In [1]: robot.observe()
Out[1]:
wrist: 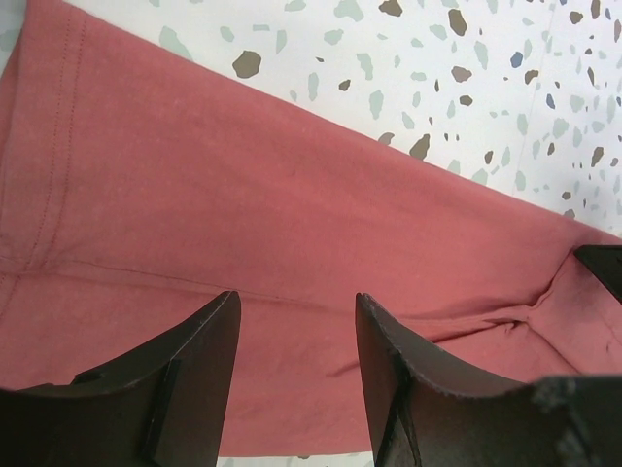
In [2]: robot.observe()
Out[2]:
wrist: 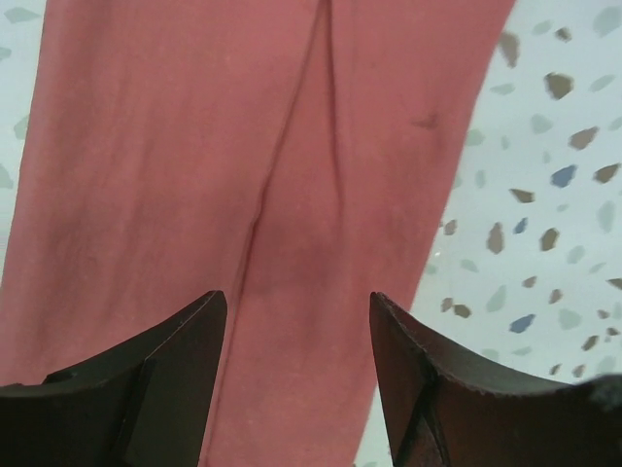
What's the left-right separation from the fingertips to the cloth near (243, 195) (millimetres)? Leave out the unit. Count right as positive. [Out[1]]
-37
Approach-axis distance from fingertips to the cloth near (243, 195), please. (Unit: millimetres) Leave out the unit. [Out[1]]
95
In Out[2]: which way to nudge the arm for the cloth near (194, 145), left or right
left
